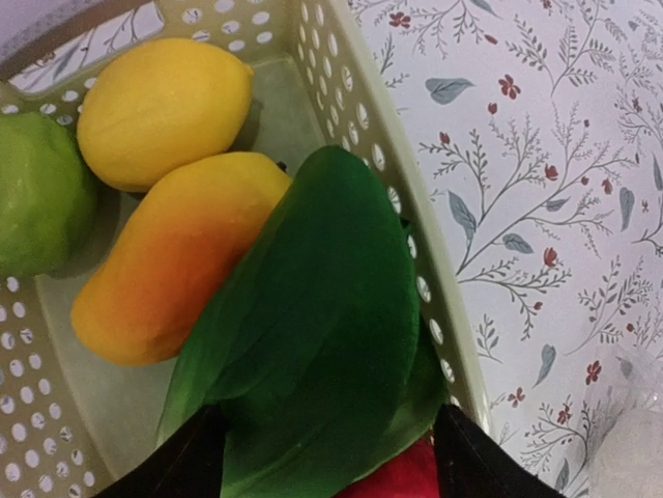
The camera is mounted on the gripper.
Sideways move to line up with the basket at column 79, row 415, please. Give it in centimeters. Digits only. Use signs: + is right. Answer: -14.9
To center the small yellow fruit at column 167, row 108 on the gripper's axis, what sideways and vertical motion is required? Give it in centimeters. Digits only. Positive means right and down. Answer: (-6.1, -8.3)
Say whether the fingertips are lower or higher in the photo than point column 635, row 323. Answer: lower
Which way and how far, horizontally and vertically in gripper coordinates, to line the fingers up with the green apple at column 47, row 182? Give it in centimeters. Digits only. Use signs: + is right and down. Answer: (-11.6, -6.2)
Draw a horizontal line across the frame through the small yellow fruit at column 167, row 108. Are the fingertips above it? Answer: no
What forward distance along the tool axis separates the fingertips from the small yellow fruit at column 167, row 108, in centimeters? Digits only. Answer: 6.4
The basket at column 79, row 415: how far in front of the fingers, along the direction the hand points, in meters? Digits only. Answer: 0.036
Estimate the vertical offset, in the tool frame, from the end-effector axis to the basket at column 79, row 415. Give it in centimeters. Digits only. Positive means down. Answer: 7.2
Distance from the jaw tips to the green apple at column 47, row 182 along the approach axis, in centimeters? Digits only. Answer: 4.9
